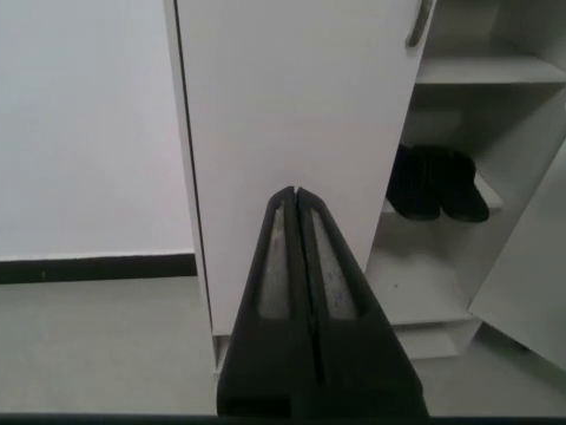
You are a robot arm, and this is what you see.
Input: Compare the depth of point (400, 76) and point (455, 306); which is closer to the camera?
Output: Between point (400, 76) and point (455, 306), the lens is nearest to point (400, 76).
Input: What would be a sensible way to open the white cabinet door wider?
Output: Pull gently on its handle
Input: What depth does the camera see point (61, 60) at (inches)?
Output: The distance between the lens and point (61, 60) is 23.5 inches.
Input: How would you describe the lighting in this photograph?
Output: Dim, with muted colours
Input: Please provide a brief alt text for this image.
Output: Robot gripper facing an open white shoe cabinet
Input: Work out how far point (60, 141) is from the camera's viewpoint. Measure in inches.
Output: From the viewpoint of this photo, point (60, 141) is 26.6 inches away.
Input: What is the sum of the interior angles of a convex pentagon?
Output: The interior angles of a convex pentagon add up to 540 degrees.
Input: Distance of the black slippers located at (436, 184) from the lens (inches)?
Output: Relative to the camera, the black slippers located at (436, 184) sits at a depth of 25.4 inches.
